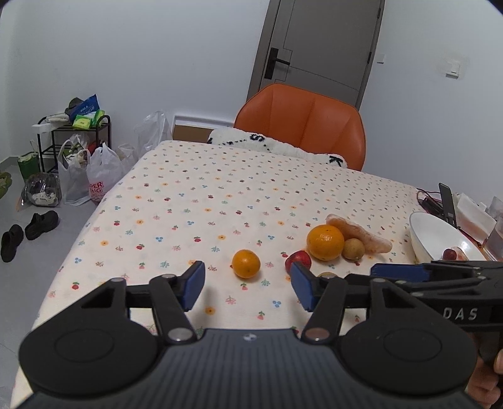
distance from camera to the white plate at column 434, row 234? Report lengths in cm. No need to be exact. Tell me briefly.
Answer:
From the lens, the white plate at column 434, row 234 is about 31 cm away.
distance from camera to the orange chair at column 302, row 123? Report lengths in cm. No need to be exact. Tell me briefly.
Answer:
From the lens, the orange chair at column 302, row 123 is about 82 cm away.
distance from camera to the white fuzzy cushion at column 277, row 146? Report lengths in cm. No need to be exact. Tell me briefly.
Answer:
From the lens, the white fuzzy cushion at column 277, row 146 is about 75 cm away.
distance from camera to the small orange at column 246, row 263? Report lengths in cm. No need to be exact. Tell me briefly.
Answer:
From the lens, the small orange at column 246, row 263 is about 19 cm away.
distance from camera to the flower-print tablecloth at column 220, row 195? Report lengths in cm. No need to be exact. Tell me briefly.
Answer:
From the lens, the flower-print tablecloth at column 220, row 195 is about 31 cm away.
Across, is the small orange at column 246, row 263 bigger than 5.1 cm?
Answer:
No
